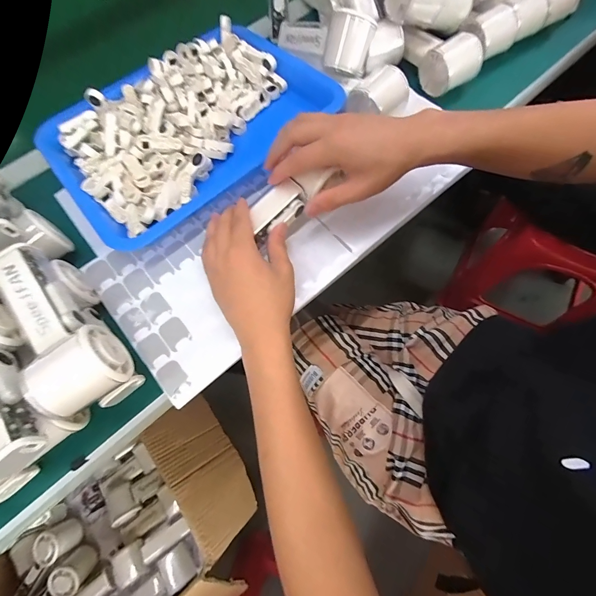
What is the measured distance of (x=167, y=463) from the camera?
58.1 cm

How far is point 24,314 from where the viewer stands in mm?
256

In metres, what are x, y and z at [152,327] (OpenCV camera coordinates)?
(-0.150, 0.030, 0.317)

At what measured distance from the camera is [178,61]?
0.432m

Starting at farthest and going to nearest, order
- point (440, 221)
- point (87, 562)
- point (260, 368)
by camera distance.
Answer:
point (440, 221)
point (87, 562)
point (260, 368)

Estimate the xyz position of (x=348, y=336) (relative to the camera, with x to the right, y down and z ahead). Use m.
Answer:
(0.077, 0.058, 0.464)

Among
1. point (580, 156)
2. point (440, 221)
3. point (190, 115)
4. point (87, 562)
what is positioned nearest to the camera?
point (580, 156)

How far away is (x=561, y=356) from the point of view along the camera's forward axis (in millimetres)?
313

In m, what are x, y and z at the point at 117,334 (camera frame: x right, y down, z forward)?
(-0.184, 0.037, 0.314)

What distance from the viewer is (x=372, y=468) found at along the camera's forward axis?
1.441 ft

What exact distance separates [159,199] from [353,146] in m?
0.218

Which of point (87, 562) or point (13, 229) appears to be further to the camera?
point (87, 562)

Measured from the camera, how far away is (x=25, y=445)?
0.709ft

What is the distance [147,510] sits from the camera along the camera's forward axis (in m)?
0.617

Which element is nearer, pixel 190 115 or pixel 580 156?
pixel 580 156

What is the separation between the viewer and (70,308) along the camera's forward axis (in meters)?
0.267

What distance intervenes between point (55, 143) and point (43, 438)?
0.368m

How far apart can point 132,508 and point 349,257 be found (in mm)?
667

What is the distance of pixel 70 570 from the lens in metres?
0.566

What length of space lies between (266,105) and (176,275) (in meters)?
0.269

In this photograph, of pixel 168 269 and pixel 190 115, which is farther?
pixel 190 115

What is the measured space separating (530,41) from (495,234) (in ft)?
2.662

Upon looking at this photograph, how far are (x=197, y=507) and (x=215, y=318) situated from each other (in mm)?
450
